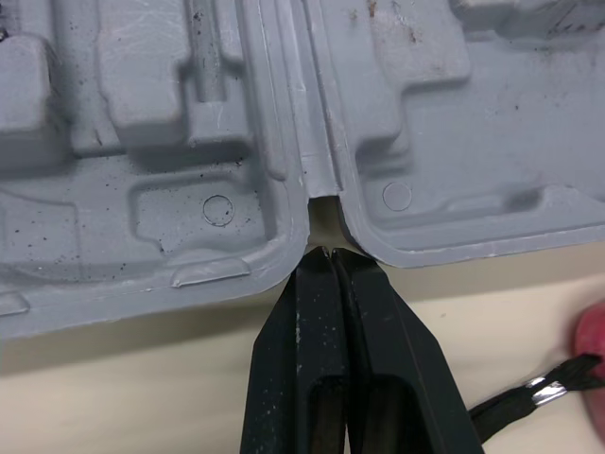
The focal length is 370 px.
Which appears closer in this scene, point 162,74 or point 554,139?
point 162,74

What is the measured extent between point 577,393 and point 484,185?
7.0 centimetres

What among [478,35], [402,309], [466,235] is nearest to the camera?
[402,309]

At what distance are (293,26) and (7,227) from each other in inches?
3.44

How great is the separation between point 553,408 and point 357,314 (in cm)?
8.8

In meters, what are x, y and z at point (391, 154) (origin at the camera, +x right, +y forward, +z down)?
(0.025, 0.104, -0.022)

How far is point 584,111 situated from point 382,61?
0.272 ft

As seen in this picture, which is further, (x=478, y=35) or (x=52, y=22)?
(x=478, y=35)

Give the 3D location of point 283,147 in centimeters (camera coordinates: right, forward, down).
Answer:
(-0.5, 8.4, -1.9)

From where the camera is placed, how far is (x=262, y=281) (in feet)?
0.256

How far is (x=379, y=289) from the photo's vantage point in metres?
0.072

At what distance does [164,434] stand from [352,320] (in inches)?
2.63

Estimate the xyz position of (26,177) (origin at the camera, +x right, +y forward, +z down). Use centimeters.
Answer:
(-7.1, 9.3, -1.4)

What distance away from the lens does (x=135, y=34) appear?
0.278 ft

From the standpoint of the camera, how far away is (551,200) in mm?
99

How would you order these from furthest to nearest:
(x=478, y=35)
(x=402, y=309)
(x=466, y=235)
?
(x=478, y=35) > (x=466, y=235) > (x=402, y=309)

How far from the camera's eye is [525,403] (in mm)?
111

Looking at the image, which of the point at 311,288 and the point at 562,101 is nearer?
the point at 311,288

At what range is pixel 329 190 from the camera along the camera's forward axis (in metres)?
0.086

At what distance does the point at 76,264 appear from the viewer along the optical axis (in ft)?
0.306

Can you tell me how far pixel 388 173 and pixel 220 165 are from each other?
0.048m

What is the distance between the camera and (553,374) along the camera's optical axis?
0.114 metres

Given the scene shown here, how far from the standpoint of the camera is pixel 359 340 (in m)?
0.064
